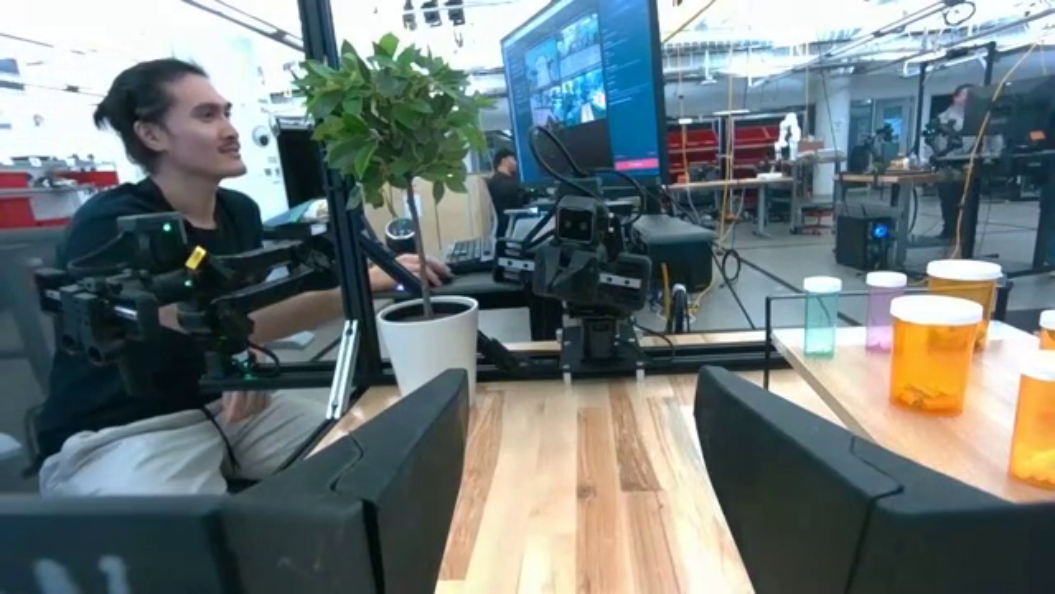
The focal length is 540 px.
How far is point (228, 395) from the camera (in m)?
0.844
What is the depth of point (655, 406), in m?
0.691
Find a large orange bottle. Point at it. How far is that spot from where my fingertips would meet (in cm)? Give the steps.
Where the fingertips would meet: at (585, 391), depth ~ 10.9 cm
Large orange bottle: at (935, 350), depth ~ 31.5 cm
Forward = object depth - fingertip depth = 31.5 - 10.9 = 20.6 cm
Right of the fingertips ~ 22.8 cm
Down from the fingertips ~ 1.1 cm
Total distance = sqrt(forward**2 + right**2 + down**2) = sqrt(20.6**2 + 22.8**2 + 1.1**2) = 30.7 cm
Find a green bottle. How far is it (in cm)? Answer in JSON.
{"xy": [821, 314], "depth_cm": 42.8}
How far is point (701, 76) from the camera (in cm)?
462.6
